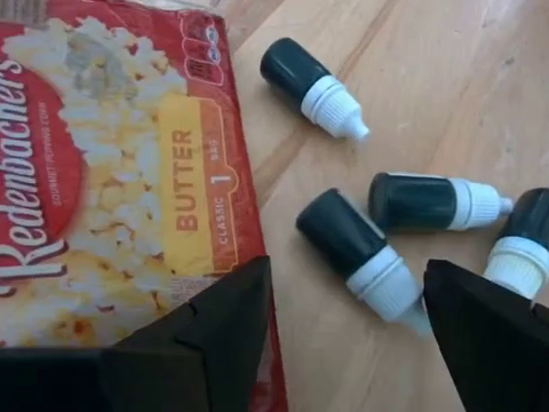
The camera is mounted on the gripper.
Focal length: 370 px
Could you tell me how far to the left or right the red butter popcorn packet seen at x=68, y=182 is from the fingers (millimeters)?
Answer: 73 millimeters left
